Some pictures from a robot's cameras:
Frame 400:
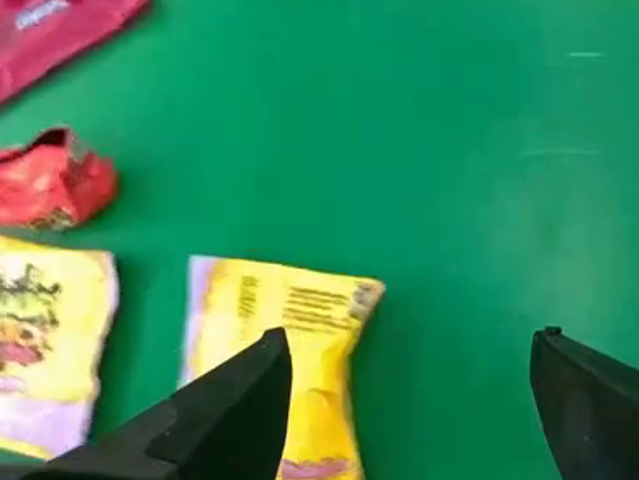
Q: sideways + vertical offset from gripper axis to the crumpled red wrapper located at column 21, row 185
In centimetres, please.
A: Left by 14.4 centimetres / up by 1.3 centimetres.
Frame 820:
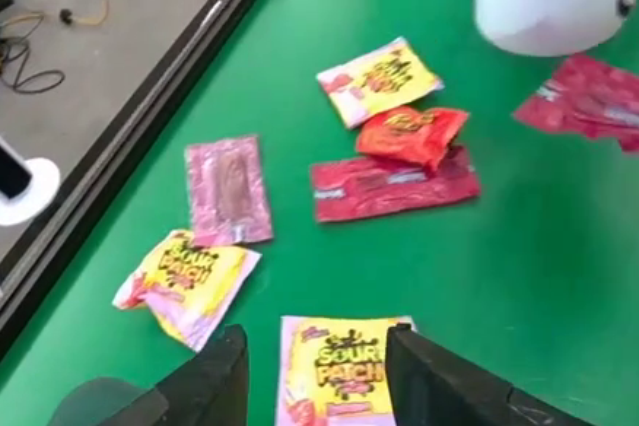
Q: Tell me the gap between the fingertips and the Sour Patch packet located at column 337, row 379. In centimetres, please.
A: 17.4 centimetres.
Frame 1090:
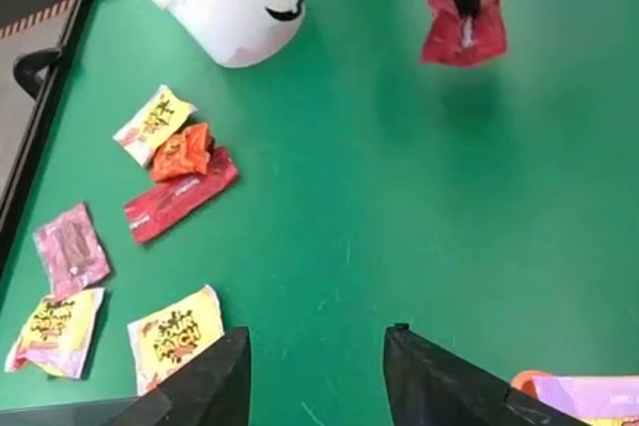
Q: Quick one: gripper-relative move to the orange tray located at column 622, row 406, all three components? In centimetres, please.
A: Right by 12.9 centimetres / down by 6.3 centimetres / forward by 6.2 centimetres.
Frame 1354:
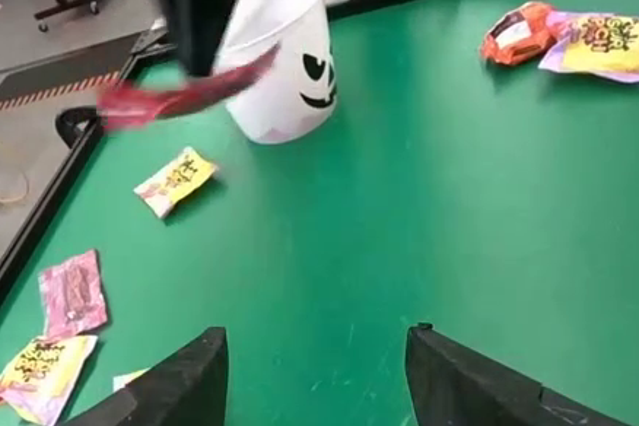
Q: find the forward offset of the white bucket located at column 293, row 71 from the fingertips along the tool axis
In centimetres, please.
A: 35.9 centimetres.
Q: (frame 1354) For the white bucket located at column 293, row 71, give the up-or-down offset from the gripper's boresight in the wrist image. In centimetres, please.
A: Up by 7.4 centimetres.
